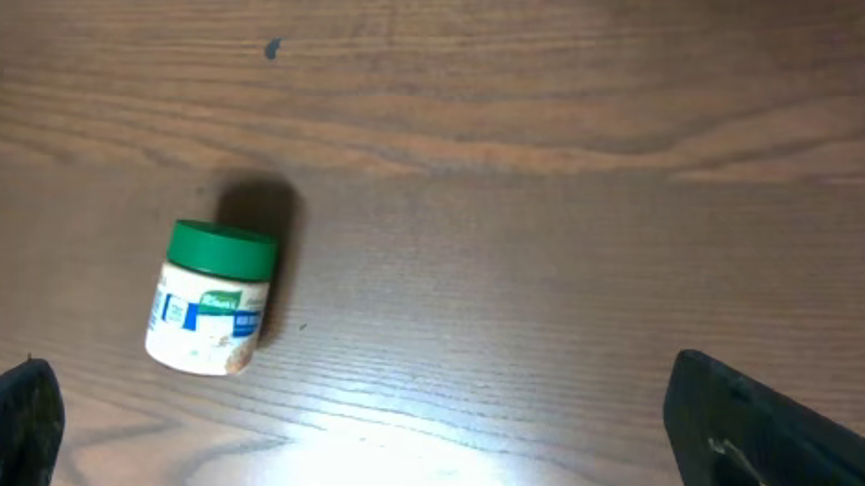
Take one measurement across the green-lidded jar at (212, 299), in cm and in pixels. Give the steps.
True size ≈ 6.3 cm
Edge pixels: (157, 286), (261, 311)
Apparent size = √((261 − 157)² + (311 − 286)²) = 107 px
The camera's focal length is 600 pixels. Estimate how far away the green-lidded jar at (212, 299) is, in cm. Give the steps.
Distance = focal length × true size / apparent size = 600 × 6.3 / 107 = 35.3 cm
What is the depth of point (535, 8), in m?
0.370
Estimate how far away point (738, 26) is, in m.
0.338
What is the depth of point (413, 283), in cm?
37.9
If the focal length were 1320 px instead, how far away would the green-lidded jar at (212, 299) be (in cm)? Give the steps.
Distance = focal length × true size / apparent size = 1320 × 6.3 / 107 = 77.7 cm
